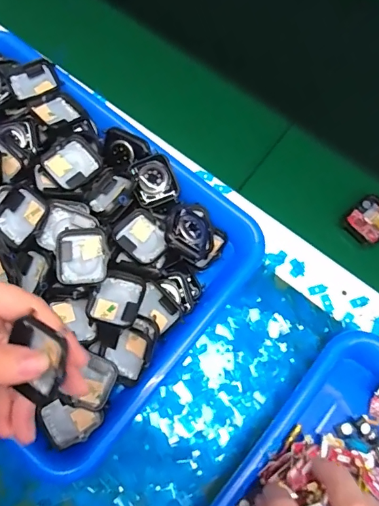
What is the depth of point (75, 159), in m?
0.335
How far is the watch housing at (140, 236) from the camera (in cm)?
33.7
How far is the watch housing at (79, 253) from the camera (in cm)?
31.8
